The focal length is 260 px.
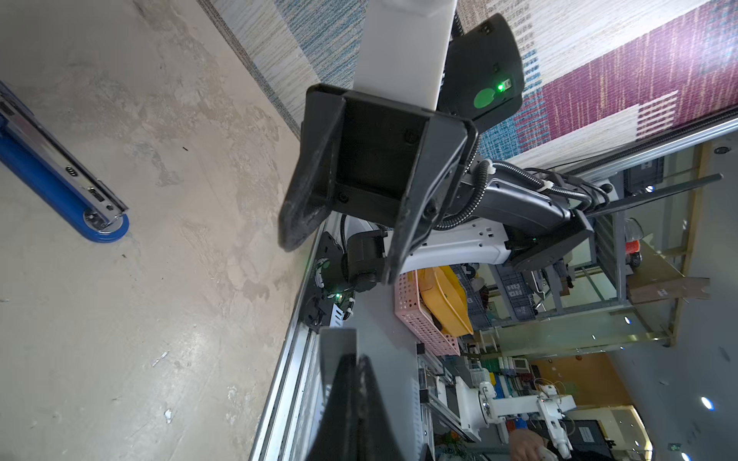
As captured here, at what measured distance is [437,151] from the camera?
0.116 m

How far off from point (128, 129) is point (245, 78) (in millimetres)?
273

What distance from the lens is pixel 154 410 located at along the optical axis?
0.788 ft

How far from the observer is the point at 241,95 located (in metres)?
0.488

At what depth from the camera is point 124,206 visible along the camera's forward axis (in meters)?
0.244

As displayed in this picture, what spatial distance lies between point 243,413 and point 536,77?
74.4 cm

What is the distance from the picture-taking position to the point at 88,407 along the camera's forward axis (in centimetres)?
20.7

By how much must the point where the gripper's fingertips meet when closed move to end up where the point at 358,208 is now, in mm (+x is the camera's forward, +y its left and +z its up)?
(74, -4, 60)

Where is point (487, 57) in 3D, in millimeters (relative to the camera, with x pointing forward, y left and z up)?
(175, -91, 105)

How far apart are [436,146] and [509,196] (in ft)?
0.796

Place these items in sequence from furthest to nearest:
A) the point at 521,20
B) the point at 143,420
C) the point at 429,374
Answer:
the point at 429,374 > the point at 521,20 > the point at 143,420

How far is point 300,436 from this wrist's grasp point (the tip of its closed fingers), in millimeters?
359

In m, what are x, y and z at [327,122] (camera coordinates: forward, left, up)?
(0.121, 0.012, 0.044)

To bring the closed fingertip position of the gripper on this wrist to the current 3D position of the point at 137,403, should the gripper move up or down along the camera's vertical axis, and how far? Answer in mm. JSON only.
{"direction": "down", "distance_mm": 102}

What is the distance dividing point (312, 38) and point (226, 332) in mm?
531

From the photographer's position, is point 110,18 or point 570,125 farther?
point 570,125

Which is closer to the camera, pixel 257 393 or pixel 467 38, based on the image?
pixel 467 38

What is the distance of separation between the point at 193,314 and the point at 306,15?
533 mm

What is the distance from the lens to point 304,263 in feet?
1.593

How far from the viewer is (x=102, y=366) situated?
0.220m

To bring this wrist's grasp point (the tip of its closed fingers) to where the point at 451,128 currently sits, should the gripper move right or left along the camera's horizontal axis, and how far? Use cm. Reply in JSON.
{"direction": "right", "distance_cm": 4.8}

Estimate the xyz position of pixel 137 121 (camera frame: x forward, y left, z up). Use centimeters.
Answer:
(31.0, 26.0, 11.4)

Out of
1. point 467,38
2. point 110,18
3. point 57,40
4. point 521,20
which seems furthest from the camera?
point 521,20

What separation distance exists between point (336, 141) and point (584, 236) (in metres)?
0.382

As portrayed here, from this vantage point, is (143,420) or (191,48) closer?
(143,420)

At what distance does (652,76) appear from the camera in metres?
0.509

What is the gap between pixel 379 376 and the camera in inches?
22.59
